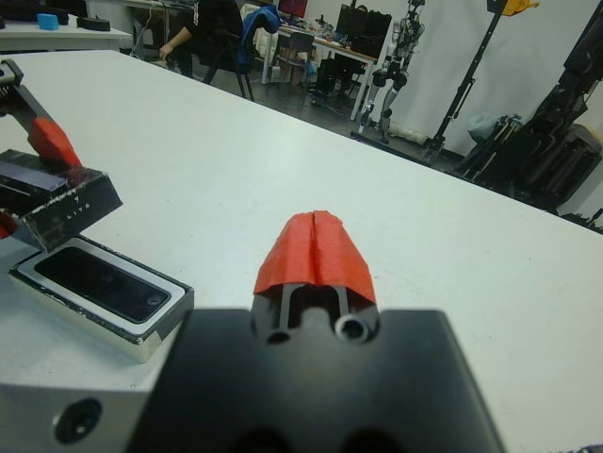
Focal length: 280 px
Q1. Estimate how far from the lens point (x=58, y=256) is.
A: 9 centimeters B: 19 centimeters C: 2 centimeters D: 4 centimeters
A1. B

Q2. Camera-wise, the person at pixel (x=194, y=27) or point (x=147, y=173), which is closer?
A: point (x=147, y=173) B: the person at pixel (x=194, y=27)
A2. A

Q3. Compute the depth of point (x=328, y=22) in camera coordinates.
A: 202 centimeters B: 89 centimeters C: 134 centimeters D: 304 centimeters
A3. D

